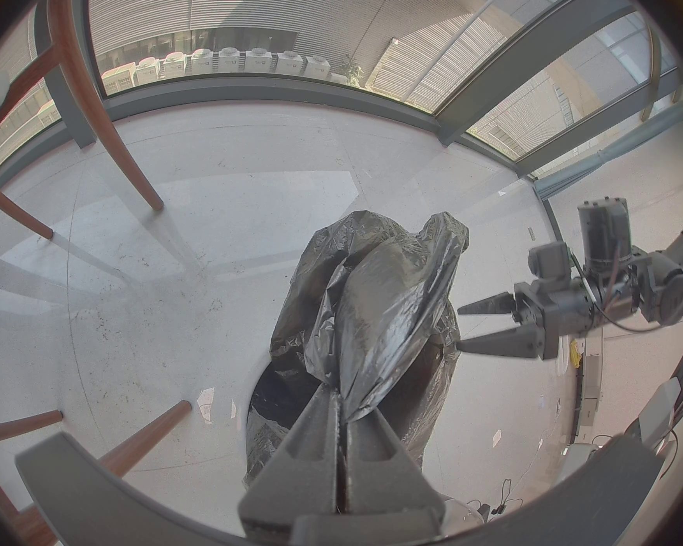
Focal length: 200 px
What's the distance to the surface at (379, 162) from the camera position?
About 59 centimetres.
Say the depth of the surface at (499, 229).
About 86 centimetres.
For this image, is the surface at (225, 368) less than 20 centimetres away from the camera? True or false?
False.
